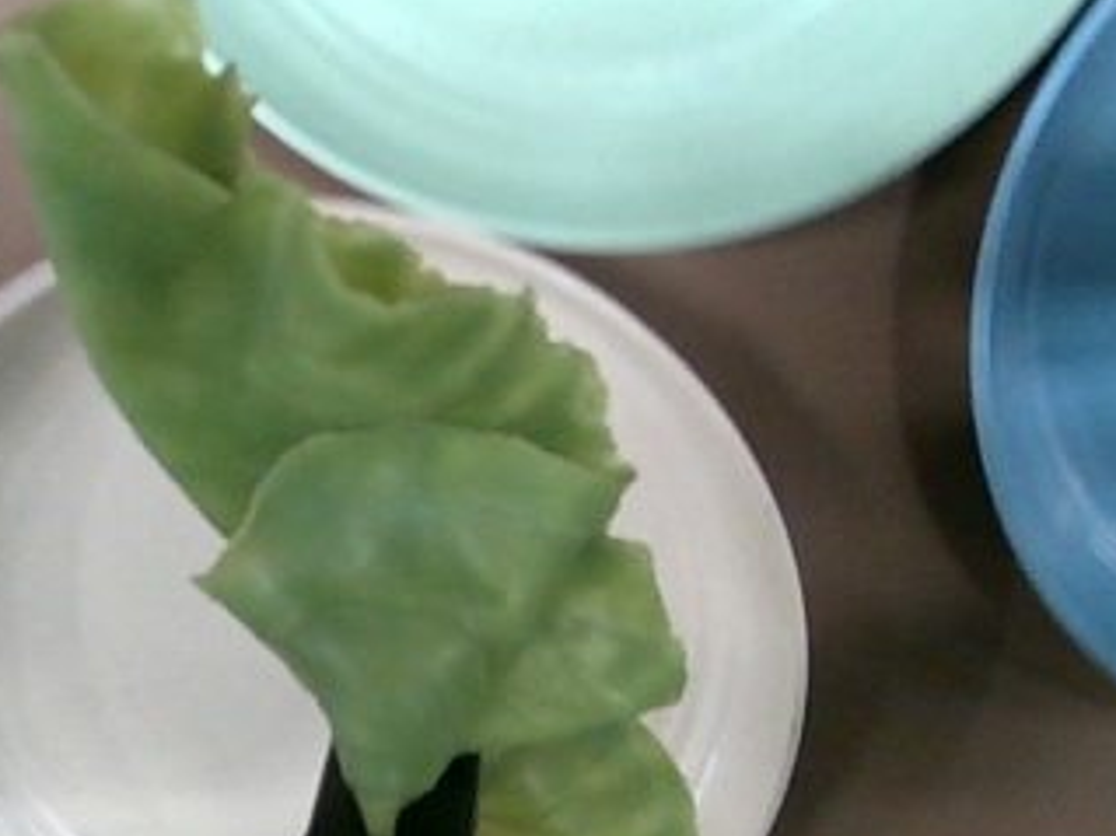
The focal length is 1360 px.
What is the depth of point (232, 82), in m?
0.128
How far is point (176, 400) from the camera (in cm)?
13.0
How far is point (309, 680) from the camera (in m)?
0.135
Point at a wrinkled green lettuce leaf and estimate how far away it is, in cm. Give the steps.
Location: (397, 452)
Edge pixels: (217, 528), (574, 350)
Size in the image = sqrt((574 - 217)^2 + (528 - 350)^2) = 399 px
Actual size: about 4.0 cm
Depth = focal length * actual size / size in the image = 1360 * 4.0 / 399 = 13.6 cm
